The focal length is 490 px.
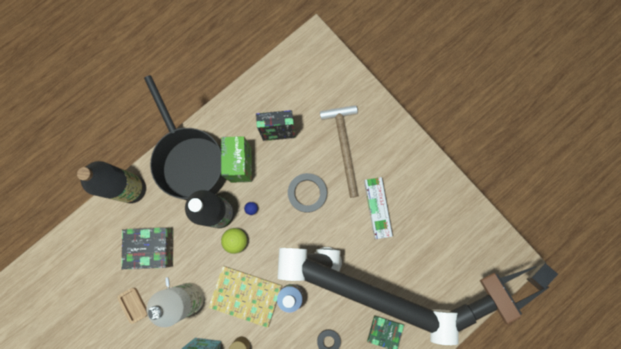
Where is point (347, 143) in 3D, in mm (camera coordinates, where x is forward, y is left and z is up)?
(1450, -110, 92)

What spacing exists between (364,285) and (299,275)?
0.509 ft

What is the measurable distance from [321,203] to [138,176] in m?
0.545

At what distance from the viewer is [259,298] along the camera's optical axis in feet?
4.560

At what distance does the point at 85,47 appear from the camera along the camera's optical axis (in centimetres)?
224.3

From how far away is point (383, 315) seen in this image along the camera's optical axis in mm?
1400

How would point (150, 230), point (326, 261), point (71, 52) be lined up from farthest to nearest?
point (71, 52) > point (150, 230) > point (326, 261)

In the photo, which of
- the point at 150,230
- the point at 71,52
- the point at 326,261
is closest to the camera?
the point at 326,261

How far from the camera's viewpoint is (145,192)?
57.15 inches

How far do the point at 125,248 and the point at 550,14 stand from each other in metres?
2.089

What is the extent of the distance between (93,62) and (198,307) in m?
1.414

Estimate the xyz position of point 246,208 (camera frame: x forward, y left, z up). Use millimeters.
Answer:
(1408, 185, -97)

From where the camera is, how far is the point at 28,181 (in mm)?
2154

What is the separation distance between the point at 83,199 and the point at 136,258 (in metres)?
0.954

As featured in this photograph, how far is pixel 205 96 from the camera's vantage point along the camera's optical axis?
2.209 meters

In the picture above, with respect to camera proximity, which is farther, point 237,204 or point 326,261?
point 237,204

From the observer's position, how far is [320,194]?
1.426m

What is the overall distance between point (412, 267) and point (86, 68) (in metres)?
1.723

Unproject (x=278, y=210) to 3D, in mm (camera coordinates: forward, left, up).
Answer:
(1444, 95, -105)

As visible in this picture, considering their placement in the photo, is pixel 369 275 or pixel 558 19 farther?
pixel 558 19

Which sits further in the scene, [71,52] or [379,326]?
[71,52]

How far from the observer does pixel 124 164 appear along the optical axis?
85.23 inches

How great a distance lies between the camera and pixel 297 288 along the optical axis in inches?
52.95
